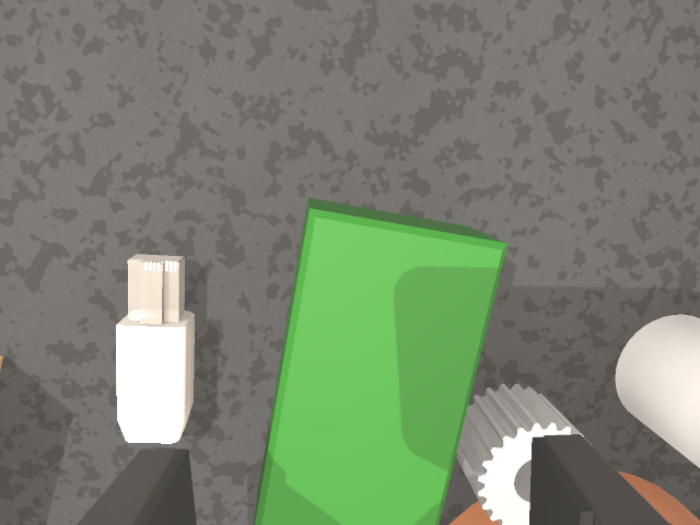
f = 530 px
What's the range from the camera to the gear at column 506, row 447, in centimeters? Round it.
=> 13 cm
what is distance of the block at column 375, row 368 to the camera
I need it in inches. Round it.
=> 5 in
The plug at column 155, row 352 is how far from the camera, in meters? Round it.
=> 0.12 m
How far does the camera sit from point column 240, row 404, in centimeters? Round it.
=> 14 cm
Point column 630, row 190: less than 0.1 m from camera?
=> no
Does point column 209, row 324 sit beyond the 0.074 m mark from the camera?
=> yes
